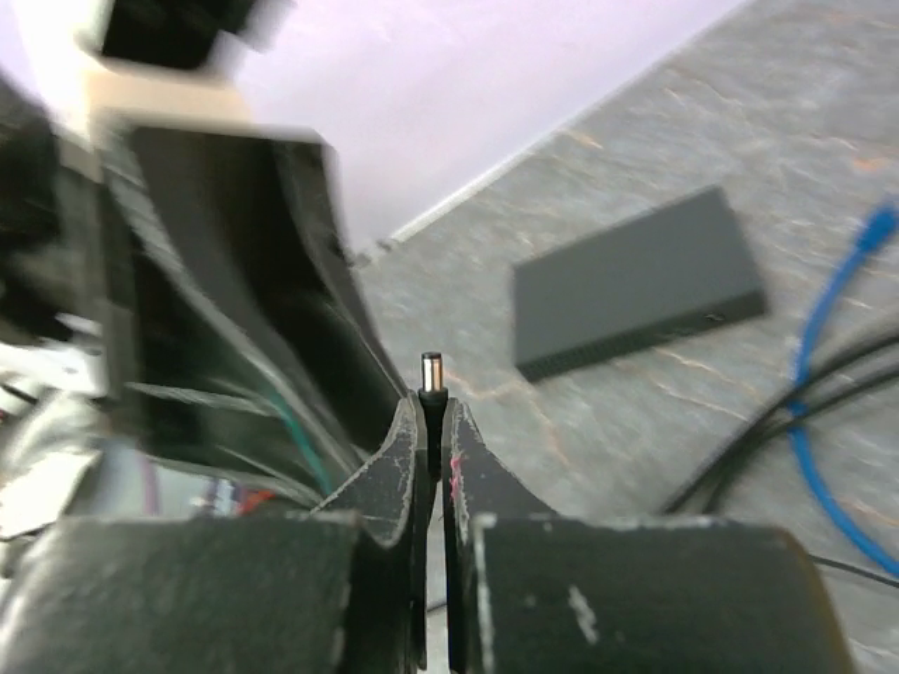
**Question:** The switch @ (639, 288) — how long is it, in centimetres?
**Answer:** 15.9

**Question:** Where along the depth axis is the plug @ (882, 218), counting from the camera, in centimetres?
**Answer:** 30.4

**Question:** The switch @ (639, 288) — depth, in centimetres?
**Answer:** 35.5

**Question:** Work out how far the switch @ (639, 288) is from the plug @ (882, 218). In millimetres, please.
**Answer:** 134

